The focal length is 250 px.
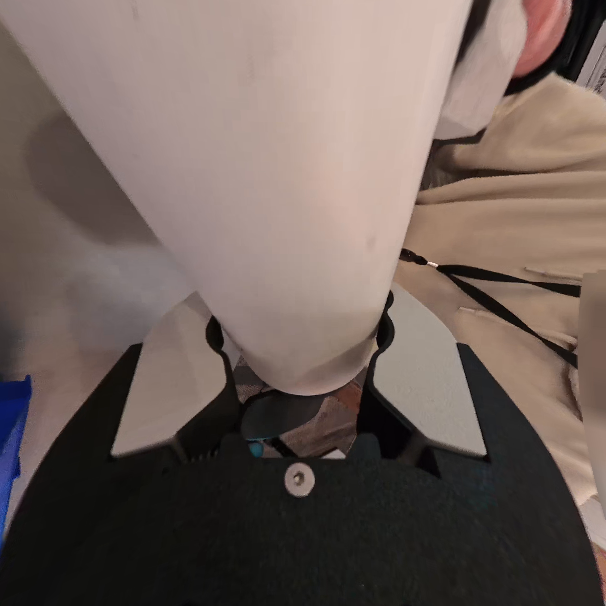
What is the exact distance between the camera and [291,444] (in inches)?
85.70

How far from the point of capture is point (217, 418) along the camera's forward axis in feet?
0.224

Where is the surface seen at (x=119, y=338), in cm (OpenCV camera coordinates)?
(-15.9, 3.1, 22.1)

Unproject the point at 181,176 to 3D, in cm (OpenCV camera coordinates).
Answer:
(-2.1, -2.2, 4.5)

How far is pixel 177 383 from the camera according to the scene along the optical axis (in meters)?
0.073

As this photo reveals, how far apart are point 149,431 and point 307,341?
0.049 m

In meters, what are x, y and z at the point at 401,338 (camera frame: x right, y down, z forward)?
(0.034, 0.012, 0.088)

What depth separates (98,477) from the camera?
0.053m

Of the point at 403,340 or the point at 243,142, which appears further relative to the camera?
the point at 403,340

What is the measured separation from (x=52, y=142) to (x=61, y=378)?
16.8cm

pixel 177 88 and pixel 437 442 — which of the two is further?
pixel 437 442

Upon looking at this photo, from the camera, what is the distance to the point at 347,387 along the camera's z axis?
5.963 feet

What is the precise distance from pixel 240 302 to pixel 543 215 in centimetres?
40.0

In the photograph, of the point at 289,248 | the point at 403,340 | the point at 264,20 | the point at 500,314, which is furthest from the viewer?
the point at 500,314

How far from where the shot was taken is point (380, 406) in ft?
0.223

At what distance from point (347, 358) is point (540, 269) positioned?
0.359 metres

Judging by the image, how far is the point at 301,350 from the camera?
3.50 inches

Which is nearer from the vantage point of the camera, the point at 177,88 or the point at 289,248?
the point at 177,88

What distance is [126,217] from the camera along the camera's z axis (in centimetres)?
19.2

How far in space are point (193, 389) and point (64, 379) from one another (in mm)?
210

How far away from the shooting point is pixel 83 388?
0.705 ft

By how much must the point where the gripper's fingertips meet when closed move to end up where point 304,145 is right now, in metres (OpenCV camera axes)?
(0.002, -0.016, -0.102)

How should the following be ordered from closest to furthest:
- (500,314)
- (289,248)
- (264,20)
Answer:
(264,20) → (289,248) → (500,314)

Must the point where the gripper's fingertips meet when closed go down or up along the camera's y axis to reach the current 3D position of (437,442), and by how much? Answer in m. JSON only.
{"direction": "down", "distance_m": 0.042}

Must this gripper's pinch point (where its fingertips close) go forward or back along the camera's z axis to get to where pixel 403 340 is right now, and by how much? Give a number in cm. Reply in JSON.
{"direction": "back", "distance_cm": 5.5}

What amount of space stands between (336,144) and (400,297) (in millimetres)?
82

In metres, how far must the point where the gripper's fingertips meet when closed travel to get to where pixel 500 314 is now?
0.311
